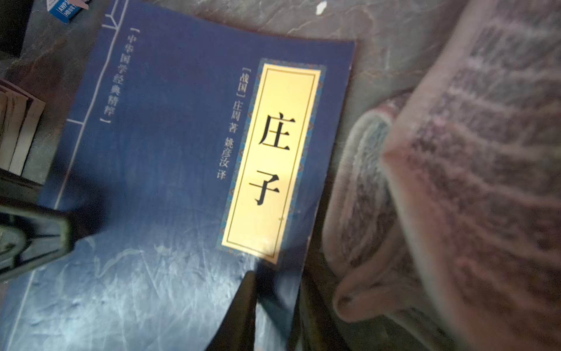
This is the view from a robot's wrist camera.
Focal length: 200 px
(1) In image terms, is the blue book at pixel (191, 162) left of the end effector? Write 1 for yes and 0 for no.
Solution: 1
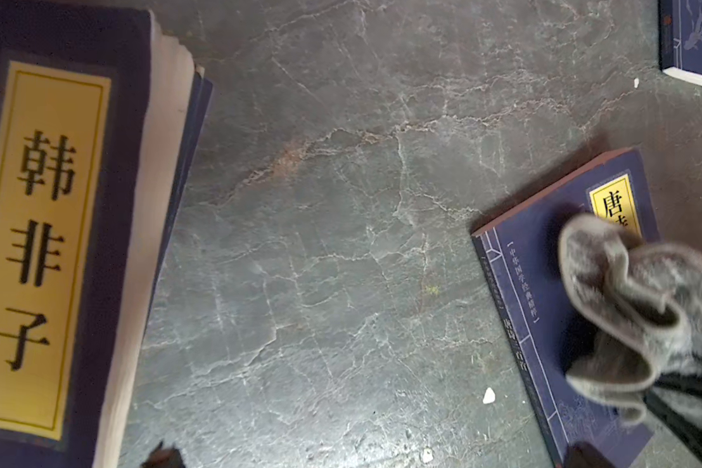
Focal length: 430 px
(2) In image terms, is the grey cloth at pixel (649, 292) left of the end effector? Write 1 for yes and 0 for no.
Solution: 0
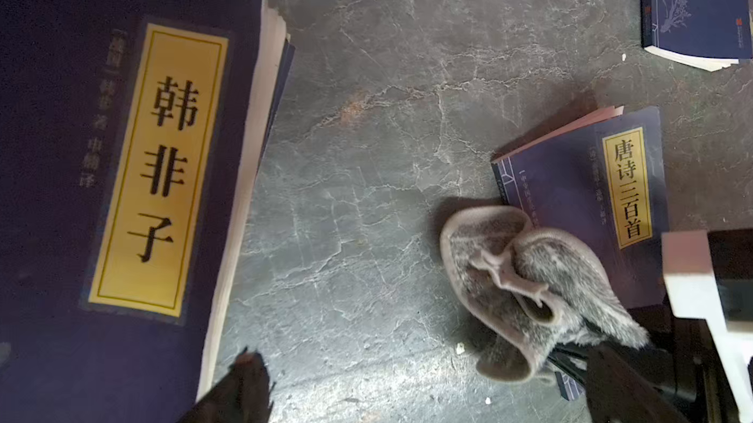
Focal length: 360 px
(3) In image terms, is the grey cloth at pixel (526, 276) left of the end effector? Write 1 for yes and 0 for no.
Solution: 0
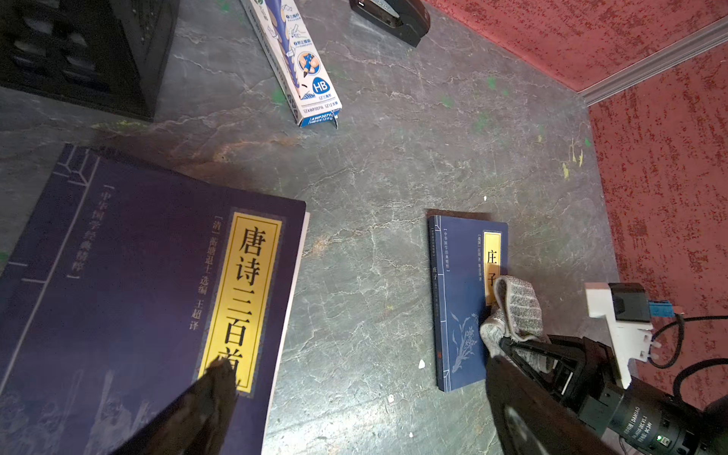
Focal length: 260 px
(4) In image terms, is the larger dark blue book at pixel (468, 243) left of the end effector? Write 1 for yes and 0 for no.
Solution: 0
